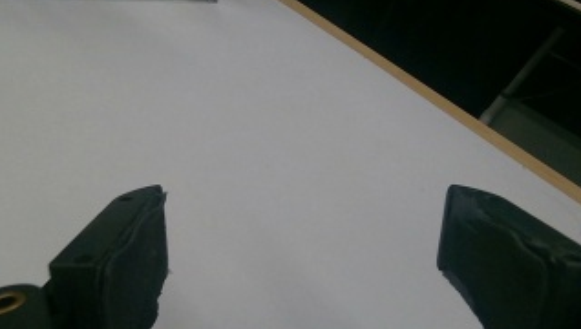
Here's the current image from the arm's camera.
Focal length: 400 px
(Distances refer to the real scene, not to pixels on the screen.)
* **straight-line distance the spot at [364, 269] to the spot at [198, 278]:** 90 millimeters
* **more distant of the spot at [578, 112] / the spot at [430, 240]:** The spot at [578, 112]
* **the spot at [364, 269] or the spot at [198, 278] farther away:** The spot at [364, 269]
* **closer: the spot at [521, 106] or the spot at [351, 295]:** The spot at [351, 295]
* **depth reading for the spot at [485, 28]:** 1586 millimeters
